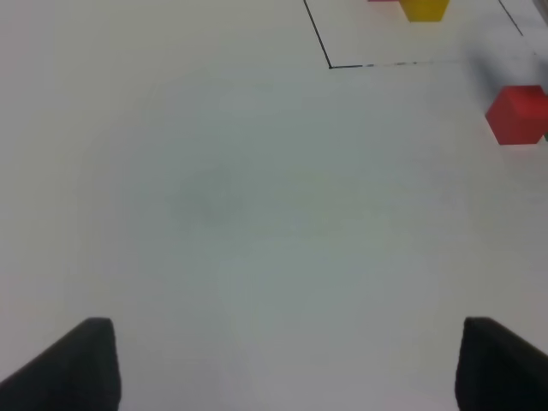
the surface at x=300, y=326 / the surface at x=227, y=92 distance (centimeters)	24.1
the surface at x=210, y=64 camera depth (centimeters)	51.7
the surface at x=300, y=326 vs the surface at x=193, y=114 farther	surface at x=193, y=114
more distant: the surface at x=426, y=124 or the surface at x=43, y=278	surface at x=426, y=124
depth of the surface at x=192, y=23 (centimeters)	55.0
depth to the surface at x=227, y=92 (centimeters)	49.8
spatial distance the surface at x=192, y=23 to the surface at x=193, y=114 (centimeters)	13.0
